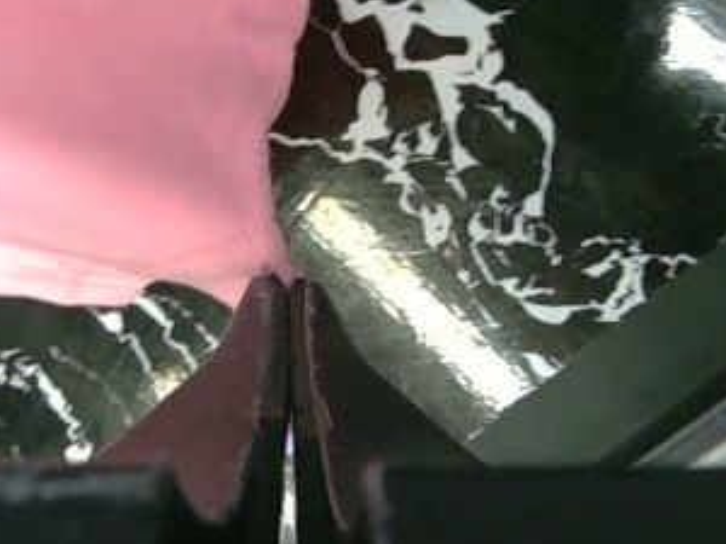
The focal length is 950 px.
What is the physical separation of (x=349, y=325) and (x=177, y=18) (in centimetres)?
10.3

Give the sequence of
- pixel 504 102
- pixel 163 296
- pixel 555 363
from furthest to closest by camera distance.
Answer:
pixel 163 296 → pixel 555 363 → pixel 504 102

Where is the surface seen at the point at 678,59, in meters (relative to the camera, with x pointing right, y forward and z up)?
(0.079, 0.237, 0.053)

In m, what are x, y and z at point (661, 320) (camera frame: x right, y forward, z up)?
(0.081, 0.265, -0.013)

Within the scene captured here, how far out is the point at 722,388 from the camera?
0.276 metres

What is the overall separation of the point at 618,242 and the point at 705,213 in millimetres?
23

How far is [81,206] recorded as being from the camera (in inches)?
10.63

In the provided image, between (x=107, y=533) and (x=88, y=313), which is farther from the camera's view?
(x=88, y=313)

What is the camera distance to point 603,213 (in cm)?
25.6

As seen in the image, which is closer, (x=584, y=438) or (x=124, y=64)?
(x=124, y=64)

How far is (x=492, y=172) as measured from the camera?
0.259 m

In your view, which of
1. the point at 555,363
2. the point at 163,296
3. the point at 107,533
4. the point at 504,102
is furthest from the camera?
the point at 163,296

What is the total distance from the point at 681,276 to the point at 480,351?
0.193 ft

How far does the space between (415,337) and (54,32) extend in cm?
13.8

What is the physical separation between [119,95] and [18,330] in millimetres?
101

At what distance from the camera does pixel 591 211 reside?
25.6 cm

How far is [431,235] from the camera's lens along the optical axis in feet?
0.885

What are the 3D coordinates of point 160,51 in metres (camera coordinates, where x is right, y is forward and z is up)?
(-0.057, 0.261, 0.062)

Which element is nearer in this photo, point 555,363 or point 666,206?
point 666,206

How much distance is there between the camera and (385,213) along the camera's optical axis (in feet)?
0.889

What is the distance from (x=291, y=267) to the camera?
0.926 ft

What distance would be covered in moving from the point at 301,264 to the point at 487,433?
7.5 cm

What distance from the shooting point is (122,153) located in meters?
0.265
